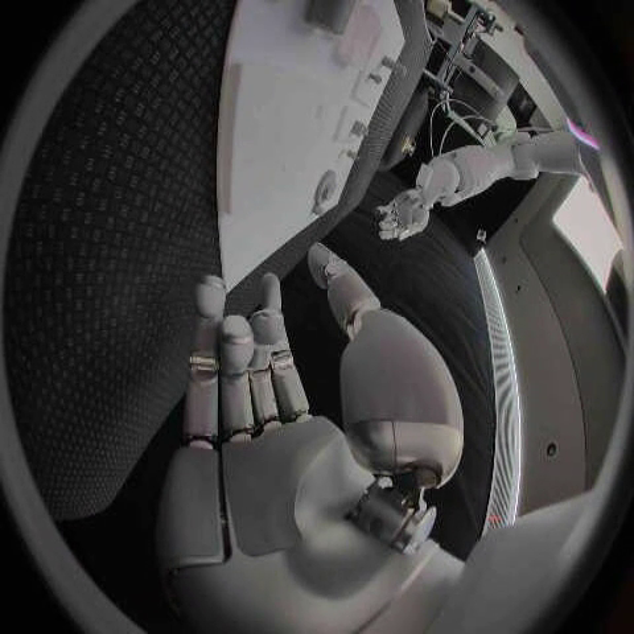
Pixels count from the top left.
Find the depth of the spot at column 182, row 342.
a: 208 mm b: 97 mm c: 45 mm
a: 208 mm
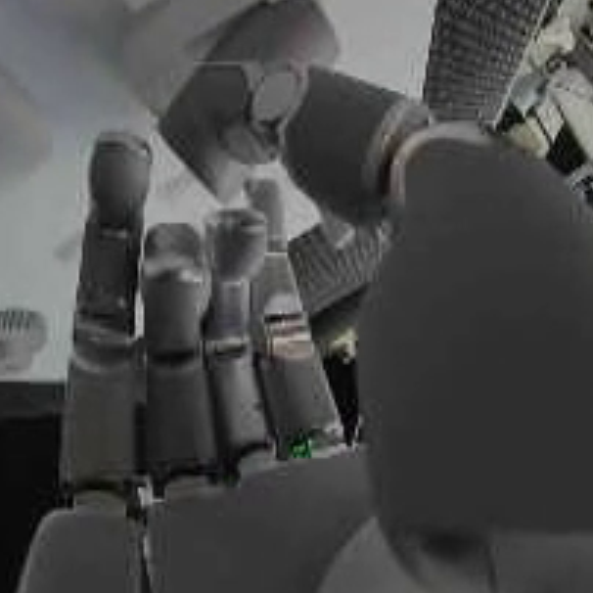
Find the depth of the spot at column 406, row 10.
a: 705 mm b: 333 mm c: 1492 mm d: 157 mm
d: 157 mm
